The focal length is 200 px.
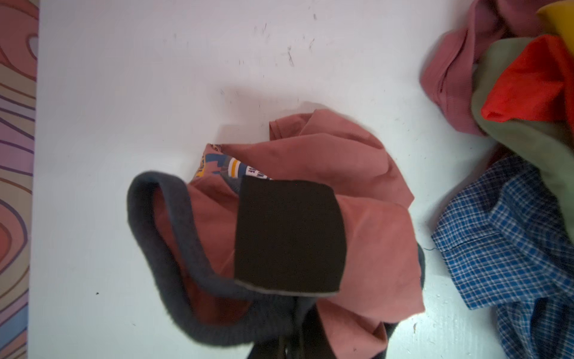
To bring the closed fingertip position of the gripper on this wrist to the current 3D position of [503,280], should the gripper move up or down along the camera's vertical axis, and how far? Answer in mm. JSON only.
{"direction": "down", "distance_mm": 36}

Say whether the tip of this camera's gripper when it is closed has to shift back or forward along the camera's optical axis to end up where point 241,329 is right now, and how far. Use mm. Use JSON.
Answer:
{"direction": "back", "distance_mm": 31}

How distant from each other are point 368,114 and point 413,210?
4.35 inches

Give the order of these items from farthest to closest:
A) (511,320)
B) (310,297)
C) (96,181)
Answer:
1. (96,181)
2. (511,320)
3. (310,297)

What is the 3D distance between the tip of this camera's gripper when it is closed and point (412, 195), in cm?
17.5

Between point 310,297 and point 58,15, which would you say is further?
point 58,15

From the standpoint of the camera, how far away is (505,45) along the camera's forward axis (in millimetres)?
181

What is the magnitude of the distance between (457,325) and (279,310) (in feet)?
0.86

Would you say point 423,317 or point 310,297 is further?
point 423,317

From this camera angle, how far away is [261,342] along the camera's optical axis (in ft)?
0.20

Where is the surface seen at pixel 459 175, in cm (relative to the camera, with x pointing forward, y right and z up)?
(21.7, 18.5, 0.1)

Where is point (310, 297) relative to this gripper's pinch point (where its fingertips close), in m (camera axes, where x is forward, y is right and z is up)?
(-0.031, 0.008, 0.016)

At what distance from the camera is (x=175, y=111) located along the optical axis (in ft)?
0.76

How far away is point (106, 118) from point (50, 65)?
95mm

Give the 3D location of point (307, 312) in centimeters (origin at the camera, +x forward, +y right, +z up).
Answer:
(6.9, 0.7, -4.3)

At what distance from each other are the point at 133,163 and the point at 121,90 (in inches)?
3.22

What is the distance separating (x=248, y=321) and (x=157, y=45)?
0.954ft

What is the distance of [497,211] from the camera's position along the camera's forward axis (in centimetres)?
17.3

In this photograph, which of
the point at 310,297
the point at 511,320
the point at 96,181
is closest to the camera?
the point at 310,297

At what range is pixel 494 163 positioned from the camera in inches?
7.98

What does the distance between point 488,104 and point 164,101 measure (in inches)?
12.43

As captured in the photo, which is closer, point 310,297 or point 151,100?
point 310,297

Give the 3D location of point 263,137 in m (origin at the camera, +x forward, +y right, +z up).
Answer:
(0.227, -0.028, 0.042)

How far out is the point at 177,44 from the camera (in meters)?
0.23

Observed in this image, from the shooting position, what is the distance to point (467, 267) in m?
0.19

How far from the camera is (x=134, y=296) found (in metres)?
0.23

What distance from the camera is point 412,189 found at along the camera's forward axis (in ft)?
0.72
